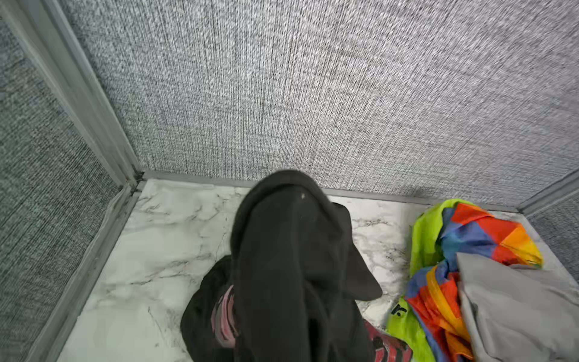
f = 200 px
Between the spot at [496, 20] and the spot at [426, 103], the nearer to the camera turns out to be the spot at [496, 20].
Out of the spot at [197, 349] and the spot at [480, 70], the one further from the camera is the spot at [480, 70].
From where the picture was taken, the spot at [408, 99] is about 414 mm away.
The vector from the spot at [426, 103] to the spot at [197, 349] has a length of 555 mm.
